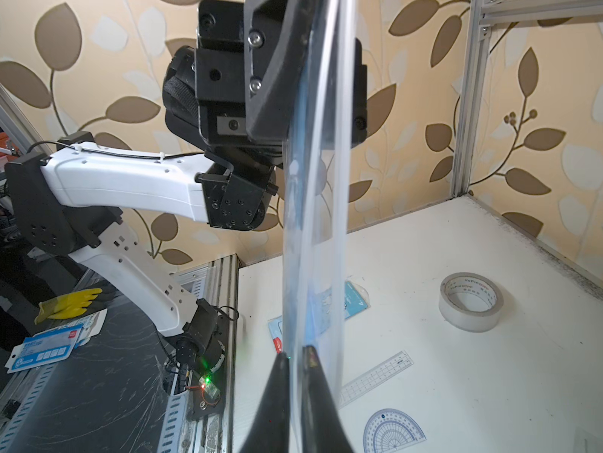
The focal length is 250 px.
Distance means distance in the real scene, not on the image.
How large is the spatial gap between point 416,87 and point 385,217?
35.9cm

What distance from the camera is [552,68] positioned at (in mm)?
496

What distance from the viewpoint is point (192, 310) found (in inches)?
17.53

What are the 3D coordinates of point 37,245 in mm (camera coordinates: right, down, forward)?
(-323, 21, 294)

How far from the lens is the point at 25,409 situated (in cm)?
55.3

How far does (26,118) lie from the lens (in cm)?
52.1

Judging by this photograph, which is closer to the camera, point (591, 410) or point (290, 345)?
point (290, 345)

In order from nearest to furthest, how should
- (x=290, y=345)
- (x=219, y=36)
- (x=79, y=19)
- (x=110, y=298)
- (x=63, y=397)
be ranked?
(x=290, y=345) → (x=219, y=36) → (x=79, y=19) → (x=63, y=397) → (x=110, y=298)

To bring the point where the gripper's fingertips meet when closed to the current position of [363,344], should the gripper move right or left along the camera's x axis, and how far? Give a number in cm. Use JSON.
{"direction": "right", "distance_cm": 12.2}

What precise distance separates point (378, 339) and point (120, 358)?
1.976ft

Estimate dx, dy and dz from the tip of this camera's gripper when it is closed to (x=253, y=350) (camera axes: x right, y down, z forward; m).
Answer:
(-0.102, 0.201, 0.451)

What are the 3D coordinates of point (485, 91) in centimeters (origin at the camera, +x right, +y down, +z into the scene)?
(45.8, -31.4, 65.0)

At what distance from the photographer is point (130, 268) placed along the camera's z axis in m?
0.356

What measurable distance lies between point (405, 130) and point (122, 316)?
3.055 feet

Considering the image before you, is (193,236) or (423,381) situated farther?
(193,236)

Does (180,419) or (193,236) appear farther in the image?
(193,236)

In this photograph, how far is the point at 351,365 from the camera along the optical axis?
47.7 centimetres

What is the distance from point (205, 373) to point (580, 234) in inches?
30.90

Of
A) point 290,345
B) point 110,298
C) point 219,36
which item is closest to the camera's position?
point 290,345

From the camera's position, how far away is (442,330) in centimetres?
48.8

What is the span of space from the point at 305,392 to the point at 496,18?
2.539ft

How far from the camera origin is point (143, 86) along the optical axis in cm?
53.4

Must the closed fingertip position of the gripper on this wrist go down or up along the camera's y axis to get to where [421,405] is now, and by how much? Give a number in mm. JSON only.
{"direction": "down", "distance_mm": 210}

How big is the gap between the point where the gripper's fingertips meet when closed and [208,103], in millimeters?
133

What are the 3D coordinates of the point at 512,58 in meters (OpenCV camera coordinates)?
(0.454, -0.339, 0.563)

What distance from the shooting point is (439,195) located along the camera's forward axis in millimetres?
843

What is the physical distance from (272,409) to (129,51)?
2.205 feet
